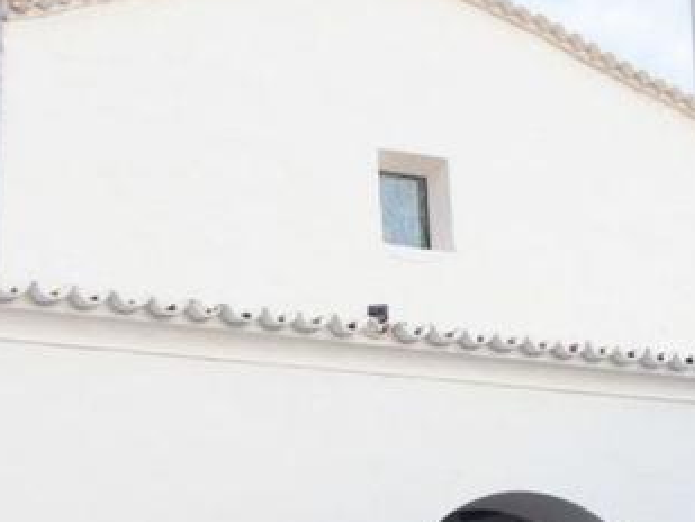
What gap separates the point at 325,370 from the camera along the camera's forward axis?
11169 mm

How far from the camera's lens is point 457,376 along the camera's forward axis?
37.9 ft

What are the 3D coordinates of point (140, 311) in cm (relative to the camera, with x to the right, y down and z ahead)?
(-95, 24, 1068)

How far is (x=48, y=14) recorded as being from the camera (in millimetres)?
14624

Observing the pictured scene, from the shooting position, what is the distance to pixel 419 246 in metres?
15.5

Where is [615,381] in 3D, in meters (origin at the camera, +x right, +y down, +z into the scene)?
(1.45, 0.65, 11.96)

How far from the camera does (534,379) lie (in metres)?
11.7

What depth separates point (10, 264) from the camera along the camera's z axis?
45.5 ft

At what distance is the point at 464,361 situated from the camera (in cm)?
1157

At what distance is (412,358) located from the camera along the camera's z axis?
1142 cm

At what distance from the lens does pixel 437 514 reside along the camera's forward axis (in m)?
11.2
